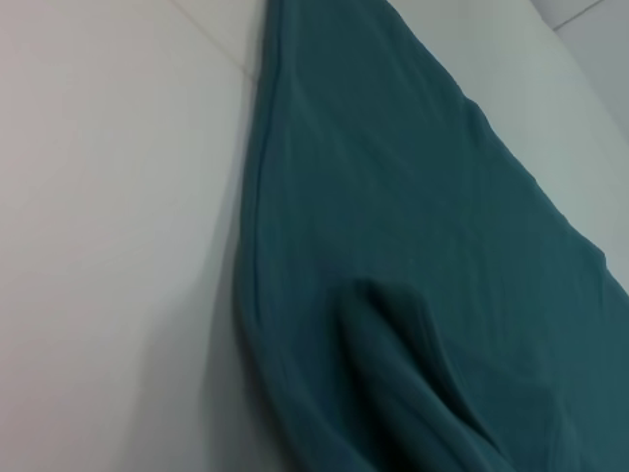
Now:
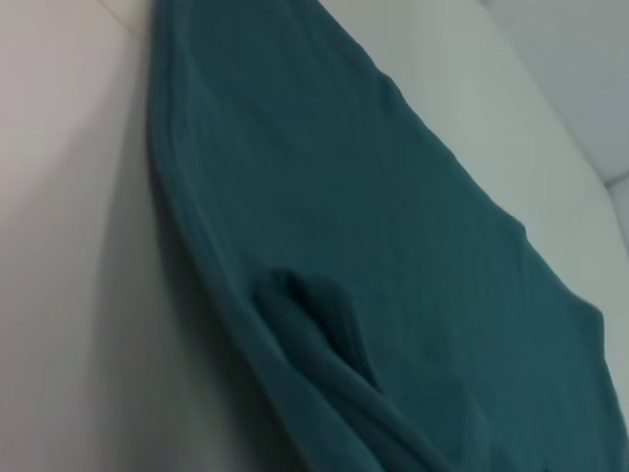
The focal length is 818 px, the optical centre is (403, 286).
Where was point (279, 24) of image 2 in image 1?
[374, 56]
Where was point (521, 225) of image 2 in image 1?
[601, 252]
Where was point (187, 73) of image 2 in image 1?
[295, 104]
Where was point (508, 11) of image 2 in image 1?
[581, 41]
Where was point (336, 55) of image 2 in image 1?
[424, 86]
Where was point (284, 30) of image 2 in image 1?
[379, 62]
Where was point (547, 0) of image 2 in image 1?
[621, 30]
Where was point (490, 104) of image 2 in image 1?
[566, 133]
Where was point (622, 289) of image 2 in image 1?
out of view
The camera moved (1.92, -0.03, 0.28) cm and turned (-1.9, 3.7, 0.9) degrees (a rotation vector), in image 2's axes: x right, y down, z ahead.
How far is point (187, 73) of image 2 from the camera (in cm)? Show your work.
Match in image 1: (295, 104)
Lens distortion: small
Without the rotation = (295, 104) rotated by (1.9, -3.7, -0.9) degrees = (236, 75)
Disparity in x = 236 - 187 = 49 px
Pixels from centre = 236 - 403 = -167 px
Depth = (focal length * move right - pixels from centre * move ahead) / disparity = (818 * 1.92 - (-167) * 0.28) / 49 = (1570.56 - (-46.76)) / 49 = 1617.32 / 49 = 33.0 cm
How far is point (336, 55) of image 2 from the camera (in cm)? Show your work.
Match in image 1: (424, 86)
Lens distortion: small
Without the rotation = (424, 86) rotated by (1.9, -3.7, -0.9) degrees = (368, 57)
Disparity in x = 368 - 336 = 32 px
Pixels from centre = 368 - 403 = -35 px
Depth = (focal length * move right - pixels from centre * move ahead) / disparity = (818 * 1.92 - (-35) * 0.28) / 32 = (1570.56 - (-9.8)) / 32 = 1580.36 / 32 = 49.4 cm
